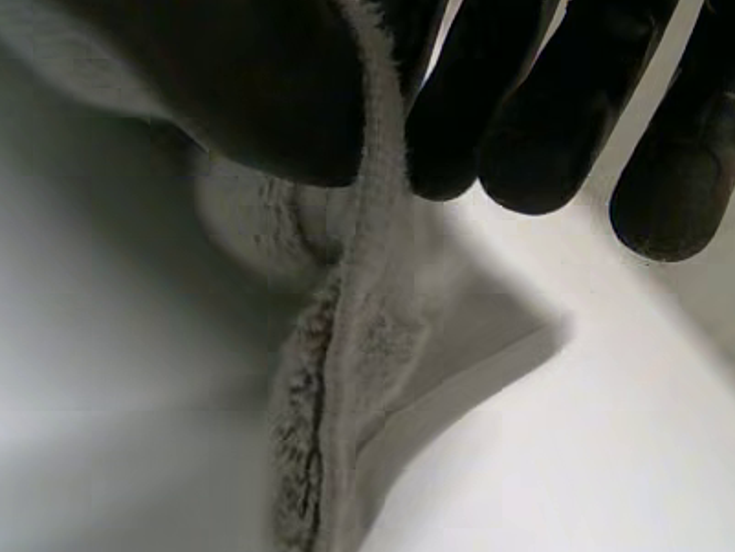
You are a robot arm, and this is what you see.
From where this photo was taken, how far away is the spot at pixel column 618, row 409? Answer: 19.8 inches
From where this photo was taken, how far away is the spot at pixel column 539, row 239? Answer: 23.1 inches
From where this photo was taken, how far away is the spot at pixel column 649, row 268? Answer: 26.2 inches
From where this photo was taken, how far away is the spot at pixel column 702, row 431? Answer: 21.5 inches
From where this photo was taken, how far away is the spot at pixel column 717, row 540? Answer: 18.7 inches
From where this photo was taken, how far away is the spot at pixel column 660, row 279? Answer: 26.1 inches
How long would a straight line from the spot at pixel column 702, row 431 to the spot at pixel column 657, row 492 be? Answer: 4.2 inches
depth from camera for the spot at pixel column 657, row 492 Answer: 18.5 inches
